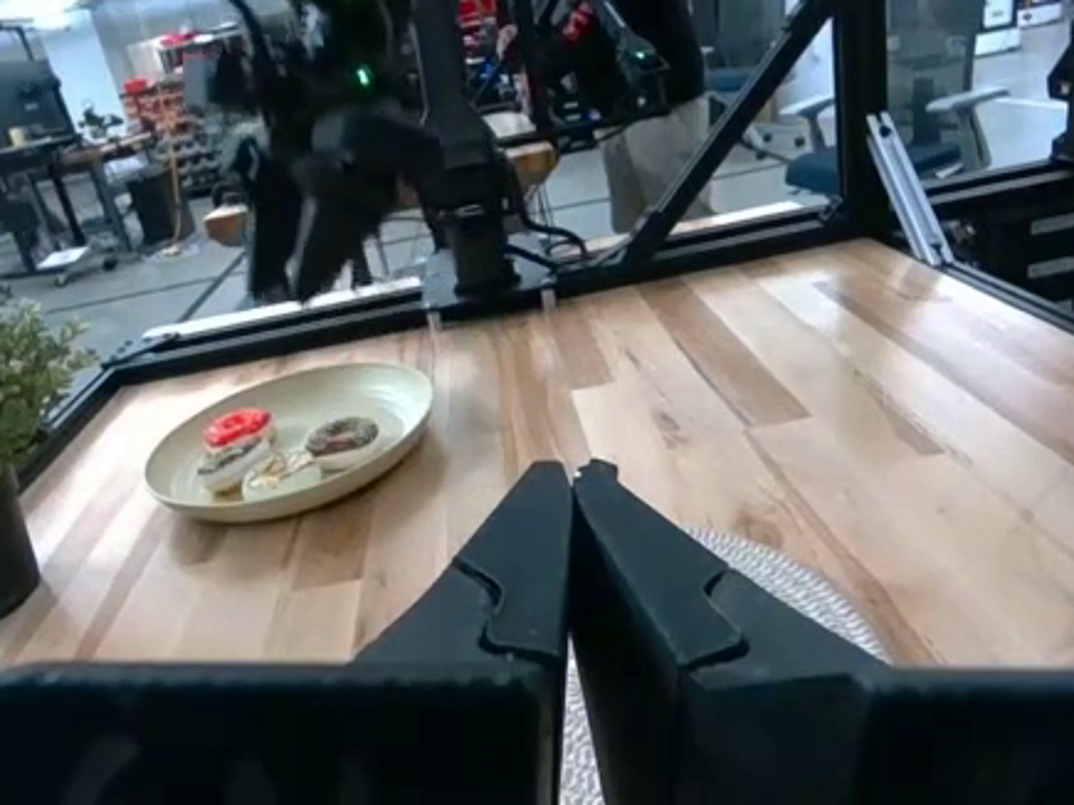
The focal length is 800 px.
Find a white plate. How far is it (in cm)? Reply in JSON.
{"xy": [381, 393], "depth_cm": 62.5}
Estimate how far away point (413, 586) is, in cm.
40.3
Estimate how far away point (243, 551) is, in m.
0.464
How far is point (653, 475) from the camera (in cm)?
45.8
